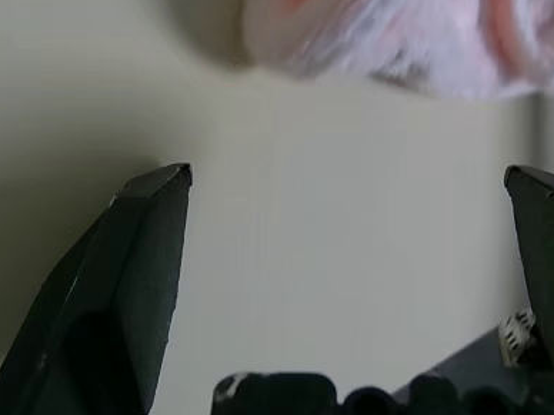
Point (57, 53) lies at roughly 11.6cm from the camera.
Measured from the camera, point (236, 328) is 15.4cm away.
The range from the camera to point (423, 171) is 22.0cm.
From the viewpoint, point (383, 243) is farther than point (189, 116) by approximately 6.2cm.
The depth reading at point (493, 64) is 22.5cm.
